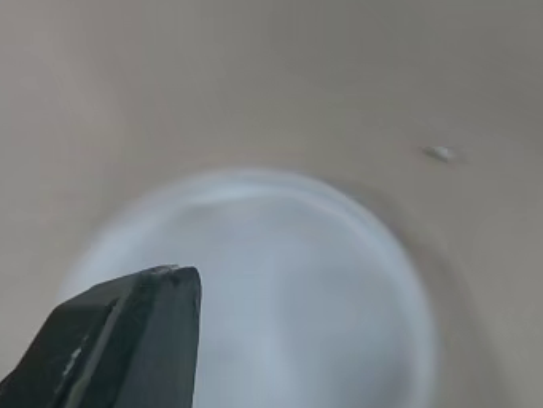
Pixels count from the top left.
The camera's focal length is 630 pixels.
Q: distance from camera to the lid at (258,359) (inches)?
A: 4.6 in
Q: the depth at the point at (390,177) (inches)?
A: 4.9 in
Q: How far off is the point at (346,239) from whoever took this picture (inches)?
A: 4.8 in
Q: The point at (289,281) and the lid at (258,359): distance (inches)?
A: 0.6 in
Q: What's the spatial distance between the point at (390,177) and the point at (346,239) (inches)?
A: 0.6 in
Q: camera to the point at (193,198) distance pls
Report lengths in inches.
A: 5.0 in
